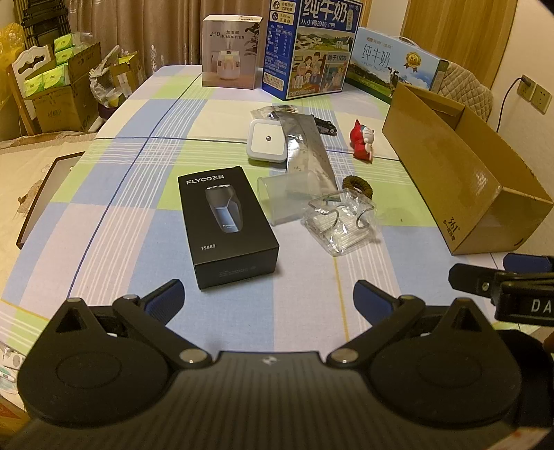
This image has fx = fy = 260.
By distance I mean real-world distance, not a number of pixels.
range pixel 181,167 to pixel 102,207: 133 mm.
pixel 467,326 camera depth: 65 mm.
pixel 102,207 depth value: 297 mm.
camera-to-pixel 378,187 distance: 390 mm.
